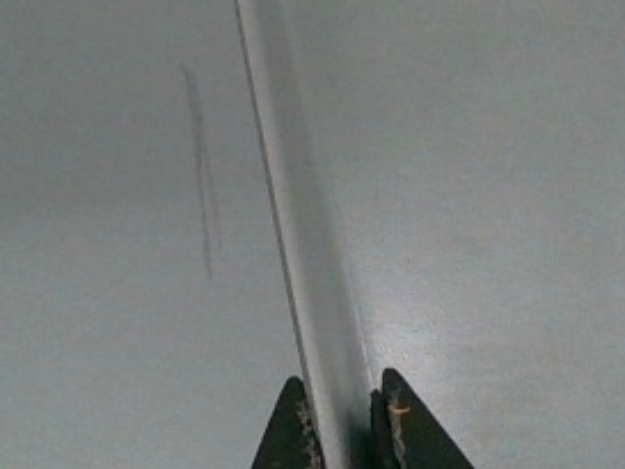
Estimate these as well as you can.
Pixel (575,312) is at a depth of 4.4 in.
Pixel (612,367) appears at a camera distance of 4.3 in.
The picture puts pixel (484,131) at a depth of 4.9 in.
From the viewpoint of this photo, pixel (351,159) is 4.7 in away.
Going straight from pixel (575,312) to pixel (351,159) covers 1.3 in.
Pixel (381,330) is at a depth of 4.3 in.
